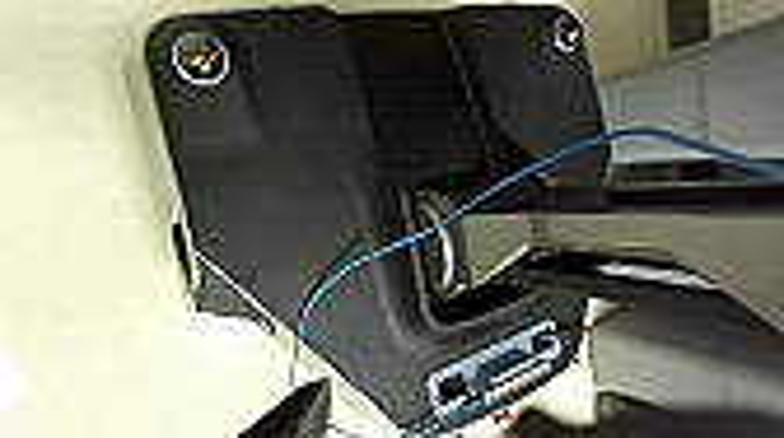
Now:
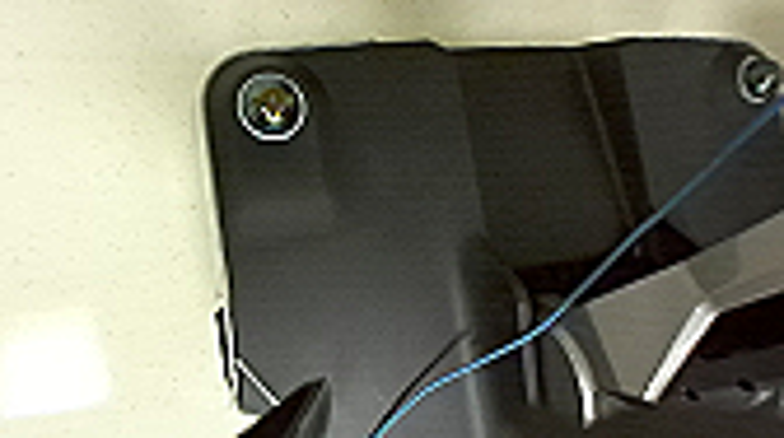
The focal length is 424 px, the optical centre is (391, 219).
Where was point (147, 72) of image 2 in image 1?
[64, 38]
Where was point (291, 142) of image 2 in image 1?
[221, 86]
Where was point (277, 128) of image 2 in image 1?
[208, 74]
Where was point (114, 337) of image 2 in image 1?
[64, 284]
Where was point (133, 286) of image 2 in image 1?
[76, 237]
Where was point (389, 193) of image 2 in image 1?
[301, 124]
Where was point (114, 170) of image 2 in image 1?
[43, 131]
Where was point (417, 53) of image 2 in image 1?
[314, 17]
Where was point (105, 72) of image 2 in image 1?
[21, 39]
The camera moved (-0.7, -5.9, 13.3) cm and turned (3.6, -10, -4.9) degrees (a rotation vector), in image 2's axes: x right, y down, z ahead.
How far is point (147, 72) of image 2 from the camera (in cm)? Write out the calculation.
Match in image 1: (64, 38)
Lens distortion: small
Corrected for the turn = (64, 38) rotated by (-3.6, 10, 4.9) degrees = (188, 65)
Shift in x = 188 - 147 = 41 px
Pixels from centre = 188 - 391 = -203 px
Depth = (focal length * move right - pixels from centre * move ahead) / shift = (424 * (-0.7) - (-203) * 13.3) / 41 = (-296.8 - (-2699.9)) / 41 = 2403.1 / 41 = 58.6 cm
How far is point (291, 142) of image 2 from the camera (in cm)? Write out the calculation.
Match in image 1: (221, 86)
Lens distortion: small
Corrected for the turn = (221, 86) rotated by (-3.6, 10, 4.9) degrees = (314, 111)
Shift in y = 111 - 142 = -31 px
Pixels from centre = 111 - 219 = -108 px
Depth = (focal length * move down - pixels from centre * move ahead) / shift = (424 * (-5.9) - (-108) * 13.3) / (-31) = (-2501.6 - (-1436.4)) / (-31) = -1065.2 / (-31) = 34.4 cm
